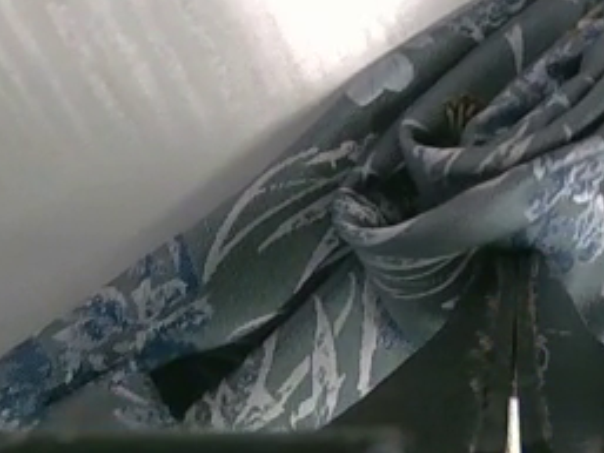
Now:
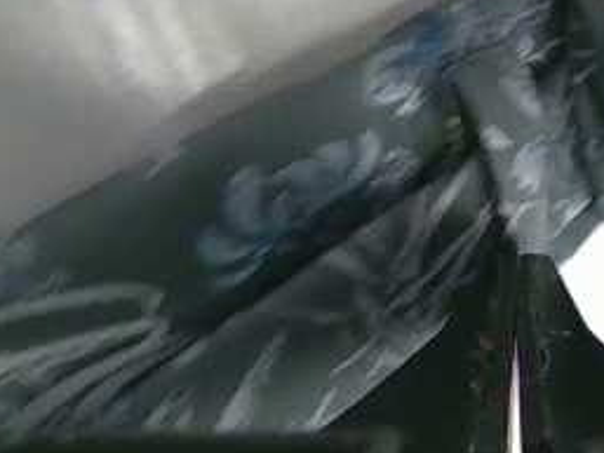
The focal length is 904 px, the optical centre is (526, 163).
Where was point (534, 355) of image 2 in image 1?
on the gripper
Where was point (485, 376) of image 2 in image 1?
on the gripper
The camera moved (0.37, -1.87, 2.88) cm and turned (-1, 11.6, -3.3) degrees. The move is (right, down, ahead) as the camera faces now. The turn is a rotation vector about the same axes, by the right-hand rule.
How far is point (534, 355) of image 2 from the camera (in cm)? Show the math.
In image 1: it moves with the camera, so can't triangulate
Estimated depth ≈ 9.9 cm
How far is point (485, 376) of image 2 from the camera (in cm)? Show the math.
In image 1: it moves with the camera, so can't triangulate
Estimated depth ≈ 9.3 cm
